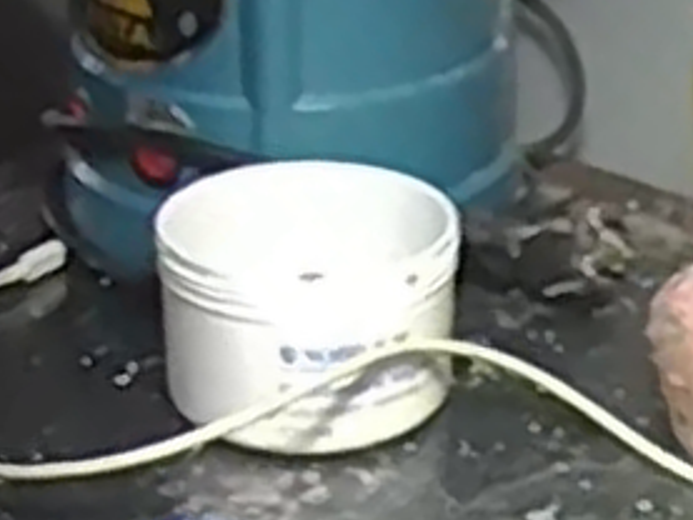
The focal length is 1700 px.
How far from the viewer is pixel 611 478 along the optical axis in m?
0.51

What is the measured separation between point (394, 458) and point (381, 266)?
61 millimetres

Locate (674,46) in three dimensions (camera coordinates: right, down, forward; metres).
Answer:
(0.143, -0.093, 0.751)

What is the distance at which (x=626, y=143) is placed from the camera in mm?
766

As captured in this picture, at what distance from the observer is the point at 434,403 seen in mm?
524

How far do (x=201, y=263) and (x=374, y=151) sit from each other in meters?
0.11

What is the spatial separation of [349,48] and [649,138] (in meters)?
0.23

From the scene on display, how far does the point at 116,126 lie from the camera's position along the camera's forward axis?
2.002ft

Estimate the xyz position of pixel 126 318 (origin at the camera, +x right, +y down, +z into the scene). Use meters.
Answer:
(-0.076, 0.020, 0.583)

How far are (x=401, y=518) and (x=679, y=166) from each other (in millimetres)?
337

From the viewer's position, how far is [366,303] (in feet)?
1.62

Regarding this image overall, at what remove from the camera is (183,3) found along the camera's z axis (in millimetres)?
570

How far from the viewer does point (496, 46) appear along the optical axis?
0.62 m

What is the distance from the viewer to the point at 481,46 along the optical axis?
62.0 cm

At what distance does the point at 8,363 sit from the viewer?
1.921 ft

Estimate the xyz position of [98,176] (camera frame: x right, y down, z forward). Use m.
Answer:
(-0.092, -0.031, 0.630)

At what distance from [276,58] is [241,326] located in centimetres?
10.7
